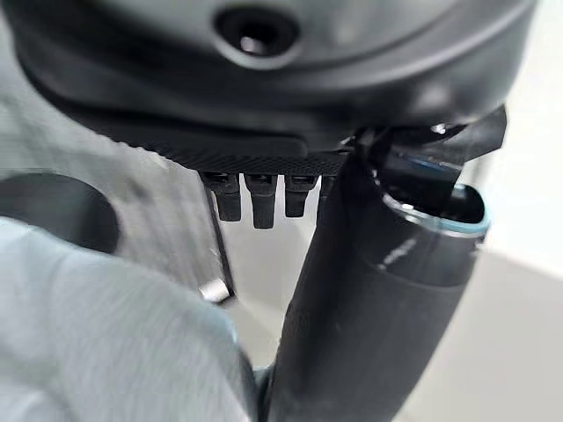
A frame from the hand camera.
(1) Depth of the surface at 404,258 from the viewer? Answer in meters. Digits only.
Solution: 0.06
(2) What depth would a depth sensor at the camera report for the surface at 324,221? Answer in meters. Digits only.
Solution: 0.07
(3) If I'm looking through this camera, how far away is the surface at 500,32? Answer in meters. Digits only.
Solution: 0.04
(4) The surface at 400,389 or the surface at 456,97, farther from camera?
Solution: surface at 400,389
(5) Give me the depth of the surface at 128,130. Answer in meters. Digits only.
Solution: 0.06
(6) Estimate the camera's range to the surface at 343,206. Answer in meters. Digits only.
Solution: 0.07
